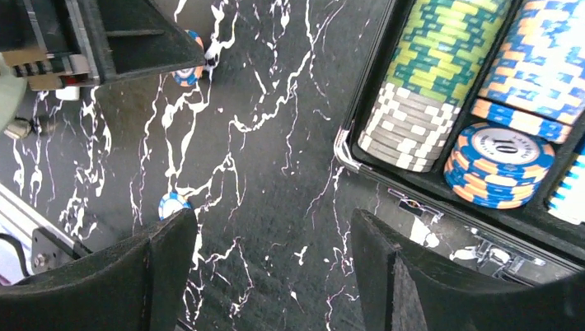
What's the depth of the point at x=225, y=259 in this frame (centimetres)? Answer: 29.7
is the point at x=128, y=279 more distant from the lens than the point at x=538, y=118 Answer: no
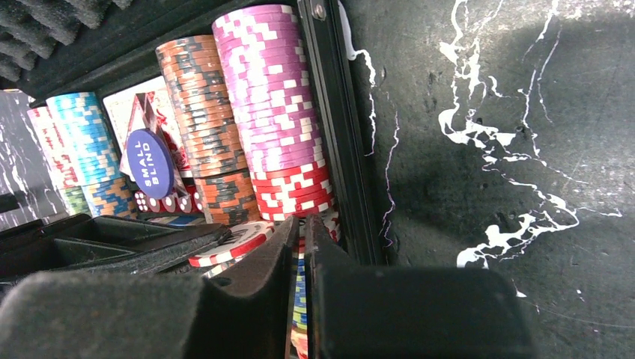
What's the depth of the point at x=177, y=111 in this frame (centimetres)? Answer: 16.4
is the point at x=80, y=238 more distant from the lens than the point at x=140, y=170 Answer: no
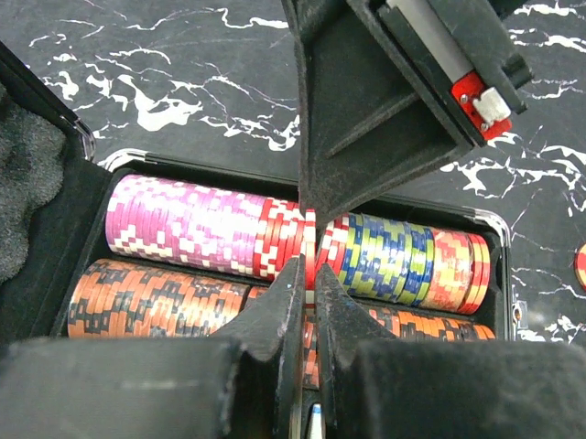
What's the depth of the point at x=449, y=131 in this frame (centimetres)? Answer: 11.4
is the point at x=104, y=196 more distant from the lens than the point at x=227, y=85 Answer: no
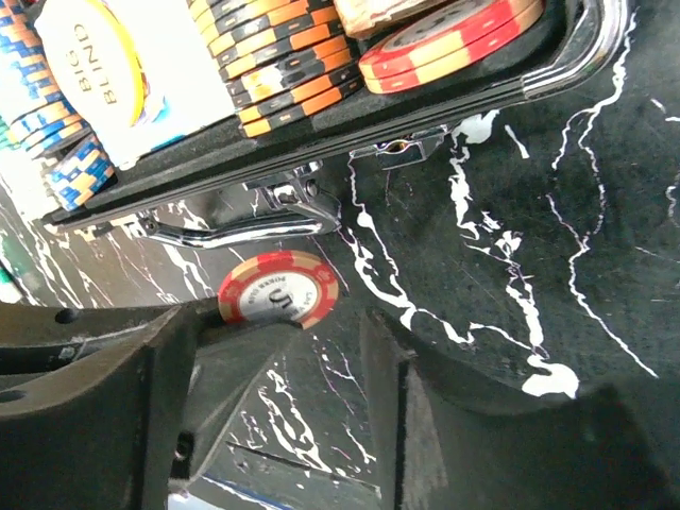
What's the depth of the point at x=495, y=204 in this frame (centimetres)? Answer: 15.2
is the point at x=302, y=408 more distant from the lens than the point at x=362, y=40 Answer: yes
